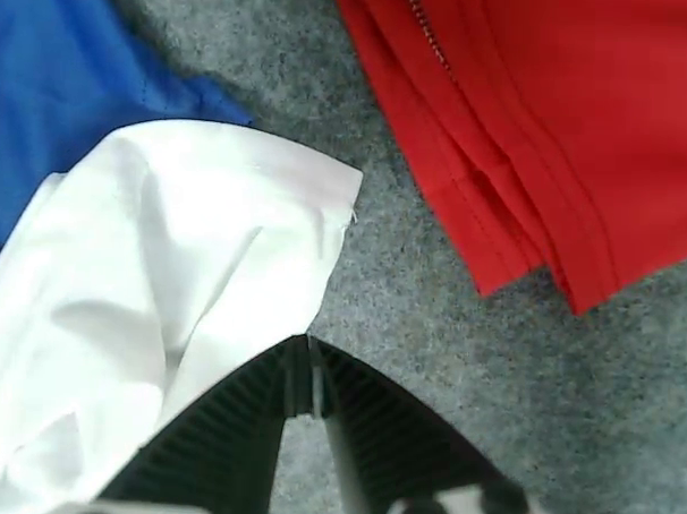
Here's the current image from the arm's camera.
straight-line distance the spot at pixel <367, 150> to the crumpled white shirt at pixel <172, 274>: 76mm
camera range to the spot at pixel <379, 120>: 168mm
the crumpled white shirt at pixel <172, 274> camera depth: 167mm
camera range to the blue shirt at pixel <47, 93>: 150mm
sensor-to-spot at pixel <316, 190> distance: 163mm
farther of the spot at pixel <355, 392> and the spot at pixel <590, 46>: the spot at pixel <590, 46>
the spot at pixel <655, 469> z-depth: 225mm
